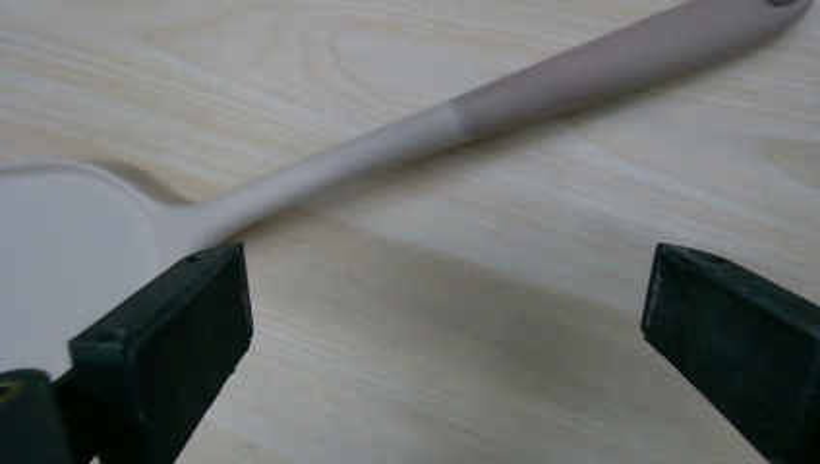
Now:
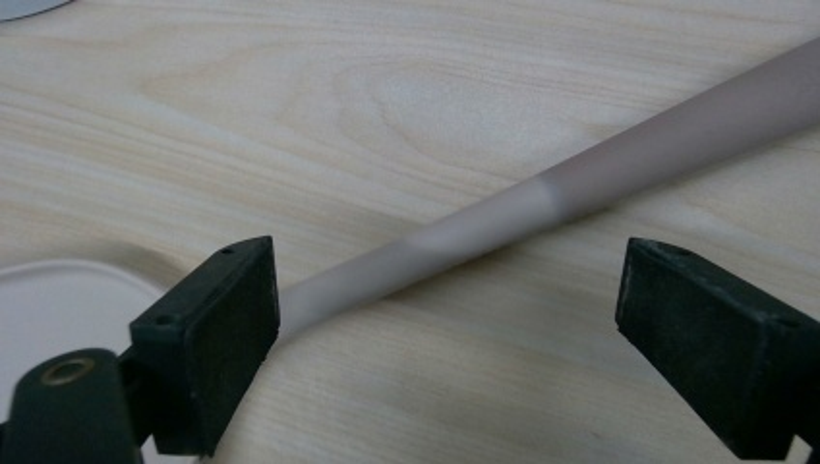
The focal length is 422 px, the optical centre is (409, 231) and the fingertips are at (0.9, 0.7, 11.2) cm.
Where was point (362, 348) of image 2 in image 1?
[302, 250]
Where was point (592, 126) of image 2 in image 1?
[503, 73]
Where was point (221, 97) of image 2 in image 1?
[209, 46]
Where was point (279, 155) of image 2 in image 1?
[251, 93]
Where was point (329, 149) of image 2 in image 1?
[292, 89]
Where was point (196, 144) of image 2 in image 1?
[184, 82]
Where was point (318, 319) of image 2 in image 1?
[257, 221]
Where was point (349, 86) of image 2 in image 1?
[313, 39]
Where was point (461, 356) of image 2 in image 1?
[383, 258]
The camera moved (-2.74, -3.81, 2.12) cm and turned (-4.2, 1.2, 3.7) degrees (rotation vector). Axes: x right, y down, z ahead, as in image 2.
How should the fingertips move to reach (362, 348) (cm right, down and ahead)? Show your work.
Match in image 1: (302, 250)
Lens distortion: small
Corrected for the turn = (302, 250) rotated by (4.2, -1.2, -3.7) degrees = (293, 226)
Parallax in y = 226 − 348 = -122 px
Pixels from centre = 226 − 231 = -5 px
Depth = (focal length × move down − pixels from centre × move ahead) ÷ parallax = (422 × (-3.81) − (-5) × 2.12) ÷ (-122) = (-1607.82 − (-10.6)) ÷ (-122) = -1597.22 ÷ (-122) = 13.1 cm
Right of the camera = (x − centre x) × depth ÷ focal length = (362 − 409) × 13.1 ÷ 422 = -1.5 cm
Down from the camera = (y − centre y) × depth ÷ focal length = (348 − 231) × 13.1 ÷ 422 = 3.6 cm
From the fingertips = (right, down, depth) − fingertips = (-1.5, 3.6, 13.1) − (0.9, 0.7, 11.2) = (-2.4, 2.9, 1.9) cm
Between the fingers? no
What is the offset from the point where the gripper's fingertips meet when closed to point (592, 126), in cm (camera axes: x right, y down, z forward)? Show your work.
Match in image 1: (503, 73)
Lens distortion: small
Corrected for the turn = (503, 73) rotated by (4.2, -1.2, -3.7) degrees = (485, 32)
Parallax in x = 485 − 592 = -107 px
Pixels from centre = 485 − 409 = 76 px
Depth = (focal length × move right − pixels from centre × move ahead) ÷ parallax = (422 × (-2.74) − 76 × 2.12) ÷ (-107) = (-1156.28 − 161.12) ÷ (-107) = -1317.4 ÷ (-107) = 12.3 cm
Right of the camera = (x − centre x) × depth ÷ focal length = (592 − 409) × 12.3 ÷ 422 = 5.3 cm
Down from the camera = (y − centre y) × depth ÷ focal length = (126 − 231) × 12.3 ÷ 422 = -3.1 cm
From the fingertips = (right, down, depth) − fingertips = (5.3, -3.1, 12.3) − (0.9, 0.7, 11.2) = (4.4, -3.8, 1.1) cm
Between the fingers? no
